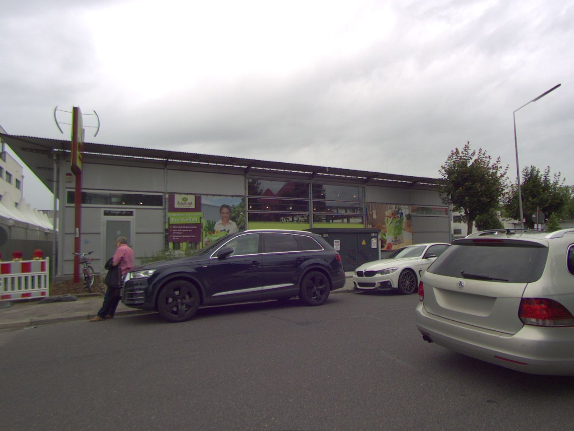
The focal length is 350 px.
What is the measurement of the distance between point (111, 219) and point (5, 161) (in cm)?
4358

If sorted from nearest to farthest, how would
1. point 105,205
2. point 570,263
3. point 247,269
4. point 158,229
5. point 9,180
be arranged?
point 570,263 → point 247,269 → point 105,205 → point 158,229 → point 9,180

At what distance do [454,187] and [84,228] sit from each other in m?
18.1

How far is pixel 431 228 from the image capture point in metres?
23.6

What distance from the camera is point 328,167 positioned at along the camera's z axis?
1861cm

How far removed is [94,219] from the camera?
14.3m

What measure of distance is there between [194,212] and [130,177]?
2986 mm

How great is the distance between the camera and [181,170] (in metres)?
16.0

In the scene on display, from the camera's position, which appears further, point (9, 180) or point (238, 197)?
point (9, 180)

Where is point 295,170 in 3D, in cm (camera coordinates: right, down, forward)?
(45, -225, 1854)

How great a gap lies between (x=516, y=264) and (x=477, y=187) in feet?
63.0

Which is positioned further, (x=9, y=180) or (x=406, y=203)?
(x=9, y=180)

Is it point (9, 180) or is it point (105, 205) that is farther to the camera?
point (9, 180)

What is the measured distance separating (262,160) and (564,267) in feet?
47.3

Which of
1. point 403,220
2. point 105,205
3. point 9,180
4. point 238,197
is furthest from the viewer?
point 9,180

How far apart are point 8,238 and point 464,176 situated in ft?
80.9

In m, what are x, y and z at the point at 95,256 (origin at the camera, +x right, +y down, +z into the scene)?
(-7.64, 1.58, 14.26)

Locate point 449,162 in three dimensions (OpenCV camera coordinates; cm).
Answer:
(953, -299, 2053)

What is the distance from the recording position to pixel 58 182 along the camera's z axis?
1384cm

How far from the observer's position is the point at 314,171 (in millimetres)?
19070

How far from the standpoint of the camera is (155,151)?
15.1 metres

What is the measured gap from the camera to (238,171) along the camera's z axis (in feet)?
57.0

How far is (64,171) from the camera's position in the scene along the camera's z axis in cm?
1393
